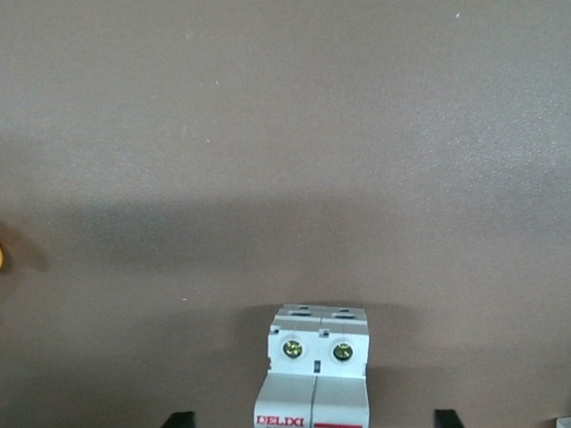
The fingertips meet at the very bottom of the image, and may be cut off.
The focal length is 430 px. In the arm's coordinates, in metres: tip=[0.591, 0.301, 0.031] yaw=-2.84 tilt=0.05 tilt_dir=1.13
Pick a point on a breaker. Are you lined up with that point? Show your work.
Breaker: at (314, 424)
Where the gripper would land: (314, 420)
Offset right in the picture ≈ 0.004 m
Offset up in the picture ≈ 0.015 m
Picture right, in the arm's axes = (cos(yaw), sin(yaw)) = (cos(-2.84), sin(-2.84)) = (-0.955, -0.297)
Picture up, in the arm's axes = (-sin(yaw), cos(yaw)) = (0.297, -0.955)
Move = offset right × picture right + offset up × picture up = 0.004 × (-0.955, -0.297) + 0.015 × (0.297, -0.955) = (0.001, -0.016) m
New position = tip + move = (0.591, 0.301) + (0.001, -0.016) = (0.592, 0.285) m
Length of the move = √(0.001² + (-0.016)²) = 0.016 m
Lined up (within 0.02 m)? 0.016 < 0.02, so yes
